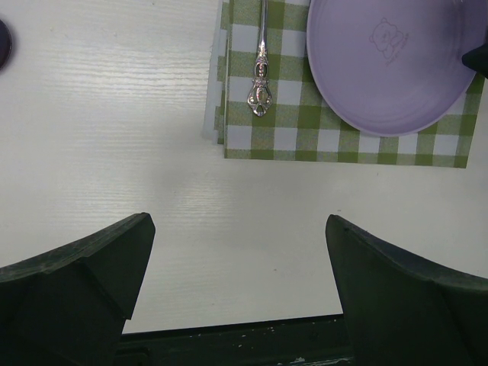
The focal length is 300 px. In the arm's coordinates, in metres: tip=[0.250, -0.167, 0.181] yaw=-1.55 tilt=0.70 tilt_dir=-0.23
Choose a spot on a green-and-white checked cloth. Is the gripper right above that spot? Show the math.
Green-and-white checked cloth: pixel (300, 130)
Where the gripper would land: (212, 167)
Gap right in the image ≈ 0.096 m
Gap up in the image ≈ 0.038 m
Image right, in the arm's axes = (cos(yaw), sin(yaw)) = (cos(-1.55), sin(-1.55)) = (0.021, -1.000)
Image up, in the arm's axes = (-sin(yaw), cos(yaw)) = (1.000, 0.021)
Move = gap right × image right + gap up × image up = 0.096 × (0.021, -1.000) + 0.038 × (1.000, 0.021) = (0.040, -0.095) m
Goal = tip + move = (0.250, -0.167) + (0.040, -0.095) = (0.290, -0.262) m
Length of the move = √(0.040² + (-0.095)²) = 0.103 m
Lined up (within 0.02 m)? 0.103 ≥ 0.02, so no
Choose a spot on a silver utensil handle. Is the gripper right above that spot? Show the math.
Silver utensil handle: pixel (260, 99)
Where the gripper would land: (212, 167)
Gap right in the image ≈ 0.050 m
Gap up in the image ≈ 0.069 m
Image right, in the arm's axes = (cos(yaw), sin(yaw)) = (cos(-1.55), sin(-1.55)) = (0.021, -1.000)
Image up, in the arm's axes = (-sin(yaw), cos(yaw)) = (1.000, 0.021)
Move = gap right × image right + gap up × image up = 0.050 × (0.021, -1.000) + 0.069 × (1.000, 0.021) = (0.070, -0.049) m
Goal = tip + move = (0.250, -0.167) + (0.070, -0.049) = (0.320, -0.216) m
Length of the move = √(0.070² + (-0.049)²) = 0.085 m
Lined up (within 0.02 m)? 0.085 ≥ 0.02, so no
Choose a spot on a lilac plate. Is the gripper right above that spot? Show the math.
Lilac plate: pixel (389, 72)
Where the gripper would land: (212, 167)
Gap right in the image ≈ 0.192 m
Gap up in the image ≈ 0.101 m
Image right, in the arm's axes = (cos(yaw), sin(yaw)) = (cos(-1.55), sin(-1.55)) = (0.021, -1.000)
Image up, in the arm's axes = (-sin(yaw), cos(yaw)) = (1.000, 0.021)
Move = gap right × image right + gap up × image up = 0.192 × (0.021, -1.000) + 0.101 × (1.000, 0.021) = (0.105, -0.190) m
Goal = tip + move = (0.250, -0.167) + (0.105, -0.190) = (0.355, -0.357) m
Length of the move = √(0.105² + (-0.190)²) = 0.217 m
Lined up (within 0.02 m)? 0.217 ≥ 0.02, so no
